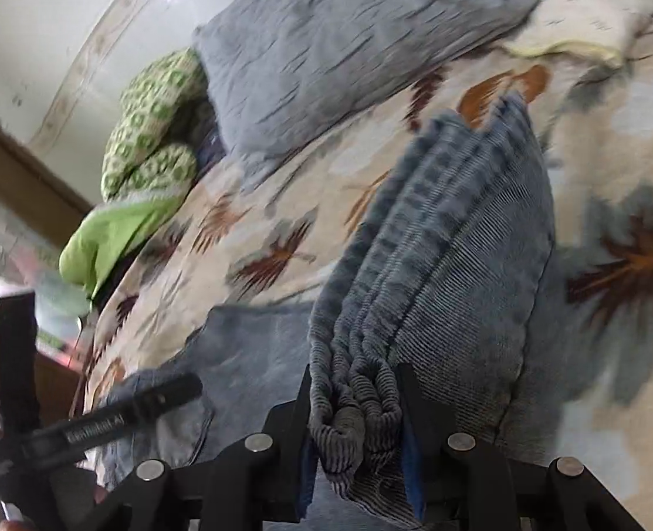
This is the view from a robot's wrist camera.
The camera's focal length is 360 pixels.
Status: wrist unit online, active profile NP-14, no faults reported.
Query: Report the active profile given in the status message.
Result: NP-14
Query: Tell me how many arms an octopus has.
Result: An octopus has eight arms.
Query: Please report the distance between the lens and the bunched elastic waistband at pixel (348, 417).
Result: 0.097 metres
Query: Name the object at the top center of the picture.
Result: It is a grey pillow with a textured surface.
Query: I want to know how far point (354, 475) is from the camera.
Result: 0.096 metres
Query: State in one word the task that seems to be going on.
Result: Folding
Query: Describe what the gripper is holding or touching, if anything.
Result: The gripper is holding a grey-blue denim garment by its gathered waistband.
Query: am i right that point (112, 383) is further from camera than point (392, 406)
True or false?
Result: True
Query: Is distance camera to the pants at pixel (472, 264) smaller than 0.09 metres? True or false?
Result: False
